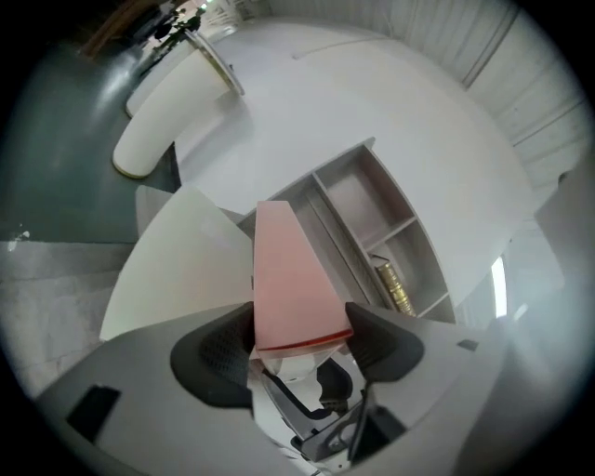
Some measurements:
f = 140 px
Query: Compute the depth of the surface at 392,152 in camera coordinates. A rough figure will do.
Result: 51cm.
Query: Can you estimate how far the surface at 344,234 is from the surface at 333,128? A rough figure will do.
Result: 52cm.
Query: How far into the scene is the surface at 248,222, counting from the camera? A rough figure will do.
Result: 51cm.
Query: Distance of the surface at 248,222 relative to the surface at 366,152? A rough figure will do.
Result: 50cm.
Query: distance camera the surface at 344,234
A rough figure will do.
Result: 52cm.
